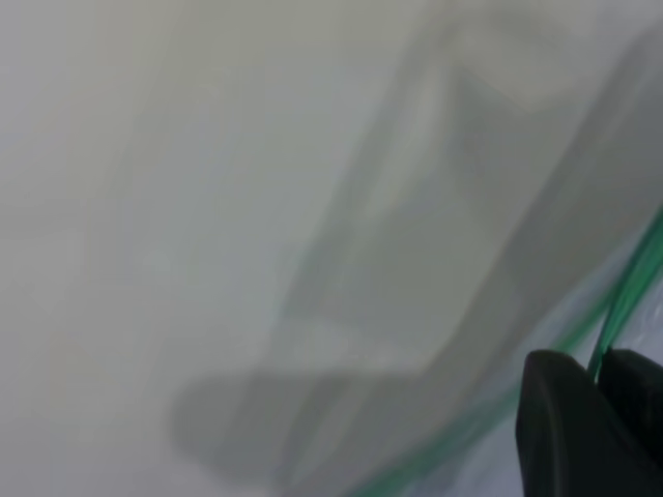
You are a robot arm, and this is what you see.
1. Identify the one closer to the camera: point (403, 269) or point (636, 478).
point (636, 478)
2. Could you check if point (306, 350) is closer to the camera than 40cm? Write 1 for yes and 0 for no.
1
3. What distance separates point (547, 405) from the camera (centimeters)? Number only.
10.1
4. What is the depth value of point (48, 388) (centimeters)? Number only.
20.5
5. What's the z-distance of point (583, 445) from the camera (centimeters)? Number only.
8.9
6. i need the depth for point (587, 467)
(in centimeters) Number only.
8.3
